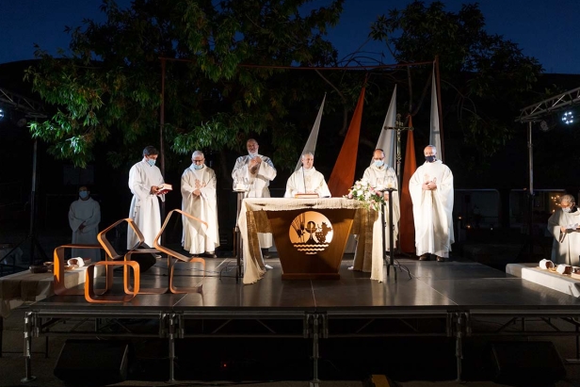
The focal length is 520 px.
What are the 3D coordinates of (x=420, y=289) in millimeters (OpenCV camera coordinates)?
(1412, 1040, 5659)

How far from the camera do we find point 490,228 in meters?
20.4

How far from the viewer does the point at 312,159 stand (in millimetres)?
8552

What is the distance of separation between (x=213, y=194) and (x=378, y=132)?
4.80 metres

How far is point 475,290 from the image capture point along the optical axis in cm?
560

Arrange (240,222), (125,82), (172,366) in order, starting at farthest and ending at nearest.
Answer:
(125,82)
(240,222)
(172,366)

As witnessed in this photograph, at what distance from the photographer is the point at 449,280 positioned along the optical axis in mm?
6340

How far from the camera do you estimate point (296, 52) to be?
430 inches

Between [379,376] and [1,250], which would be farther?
[1,250]

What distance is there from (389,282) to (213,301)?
225 cm

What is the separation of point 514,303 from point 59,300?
4246 mm

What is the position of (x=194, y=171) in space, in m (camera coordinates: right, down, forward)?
(-1.65, -0.37, 9.07)

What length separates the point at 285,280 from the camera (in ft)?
21.0

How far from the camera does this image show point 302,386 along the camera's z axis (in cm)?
464

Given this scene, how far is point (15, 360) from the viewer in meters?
5.37

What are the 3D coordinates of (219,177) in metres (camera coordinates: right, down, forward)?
(-1.73, -0.39, 12.97)

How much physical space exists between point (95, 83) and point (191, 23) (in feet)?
6.95

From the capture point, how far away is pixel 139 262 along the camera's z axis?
7097 millimetres

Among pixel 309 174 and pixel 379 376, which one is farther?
pixel 309 174

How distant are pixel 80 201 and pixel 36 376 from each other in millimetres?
6561

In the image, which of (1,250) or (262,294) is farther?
(1,250)

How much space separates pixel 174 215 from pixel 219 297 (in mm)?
9142

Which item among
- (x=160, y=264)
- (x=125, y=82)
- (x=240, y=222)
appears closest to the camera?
(x=240, y=222)
